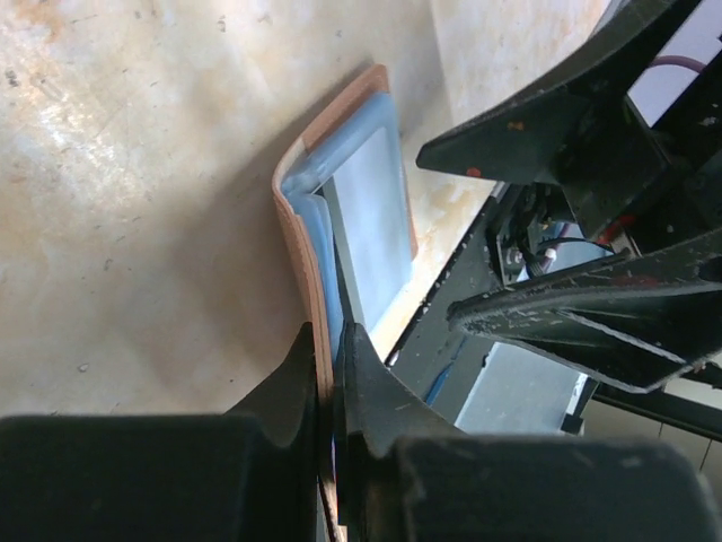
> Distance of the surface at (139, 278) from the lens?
13.6 cm
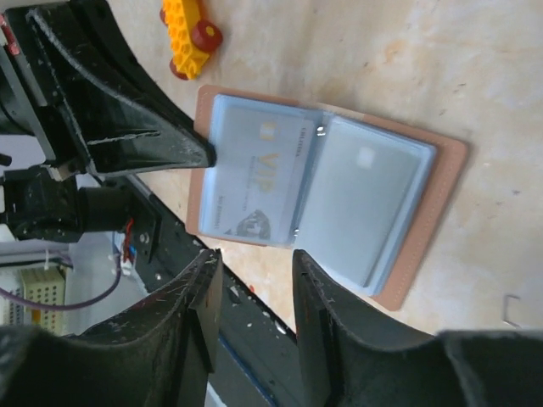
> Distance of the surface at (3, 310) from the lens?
77.8 cm
